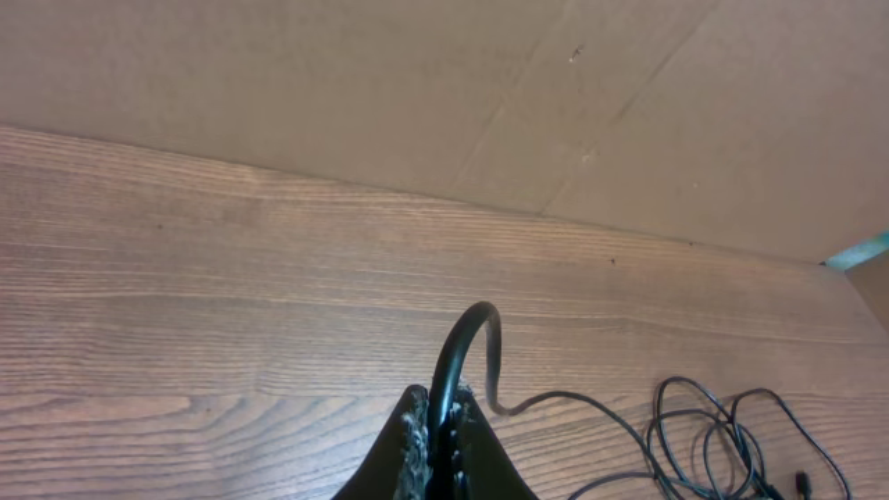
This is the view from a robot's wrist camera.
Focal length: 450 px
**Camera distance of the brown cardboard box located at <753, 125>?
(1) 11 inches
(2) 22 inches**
(2) 22 inches

